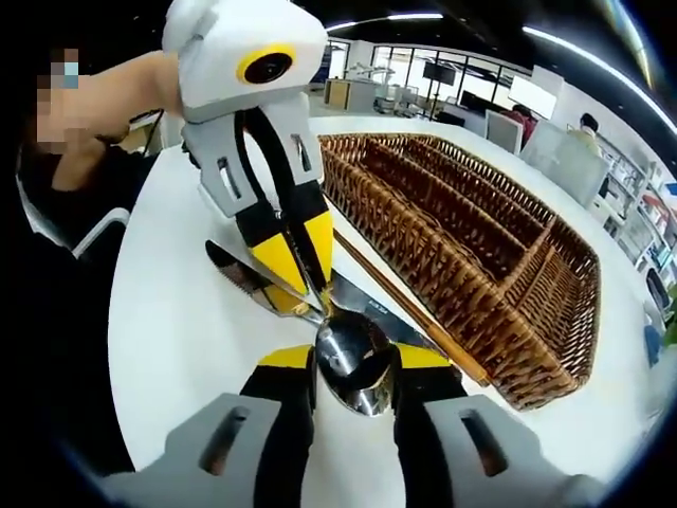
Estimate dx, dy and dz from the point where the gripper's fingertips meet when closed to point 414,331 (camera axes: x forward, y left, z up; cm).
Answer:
(1.1, -3.2, -0.2)

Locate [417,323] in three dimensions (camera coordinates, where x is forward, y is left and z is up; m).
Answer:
(0.145, -0.047, -0.053)

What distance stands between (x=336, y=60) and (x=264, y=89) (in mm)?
6342

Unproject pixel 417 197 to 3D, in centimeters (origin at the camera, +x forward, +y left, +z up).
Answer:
(24.0, -7.5, 5.5)

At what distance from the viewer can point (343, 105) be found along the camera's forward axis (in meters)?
3.997

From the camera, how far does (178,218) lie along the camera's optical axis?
195mm

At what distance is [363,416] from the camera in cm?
9.8

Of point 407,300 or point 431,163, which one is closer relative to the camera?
point 407,300

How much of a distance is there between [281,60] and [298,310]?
143mm

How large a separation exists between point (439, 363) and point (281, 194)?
0.129 m

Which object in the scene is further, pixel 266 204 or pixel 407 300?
pixel 407 300

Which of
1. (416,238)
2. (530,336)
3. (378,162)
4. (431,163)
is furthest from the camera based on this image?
(431,163)

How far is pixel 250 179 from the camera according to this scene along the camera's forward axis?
11.7 centimetres

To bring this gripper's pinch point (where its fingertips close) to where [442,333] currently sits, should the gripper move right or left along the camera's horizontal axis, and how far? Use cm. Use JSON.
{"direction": "right", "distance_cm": 5.2}

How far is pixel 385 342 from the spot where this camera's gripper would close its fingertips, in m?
0.011

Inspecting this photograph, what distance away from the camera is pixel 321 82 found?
460.8 cm

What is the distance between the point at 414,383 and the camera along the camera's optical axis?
71 mm

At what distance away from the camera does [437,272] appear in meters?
0.138

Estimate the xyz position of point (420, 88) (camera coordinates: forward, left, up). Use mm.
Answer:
(4149, -1668, 3755)

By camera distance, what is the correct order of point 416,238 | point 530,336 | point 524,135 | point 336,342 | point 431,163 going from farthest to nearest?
point 524,135 > point 431,163 > point 416,238 > point 336,342 > point 530,336

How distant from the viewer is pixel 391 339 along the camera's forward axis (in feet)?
0.437

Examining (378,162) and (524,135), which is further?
(524,135)

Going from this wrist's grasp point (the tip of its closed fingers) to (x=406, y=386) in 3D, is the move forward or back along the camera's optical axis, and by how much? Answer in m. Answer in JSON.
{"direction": "back", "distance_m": 0.058}

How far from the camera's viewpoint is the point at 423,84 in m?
4.045

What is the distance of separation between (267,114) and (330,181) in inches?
4.70

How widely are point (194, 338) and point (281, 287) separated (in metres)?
0.075

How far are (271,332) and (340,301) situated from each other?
5.1 cm
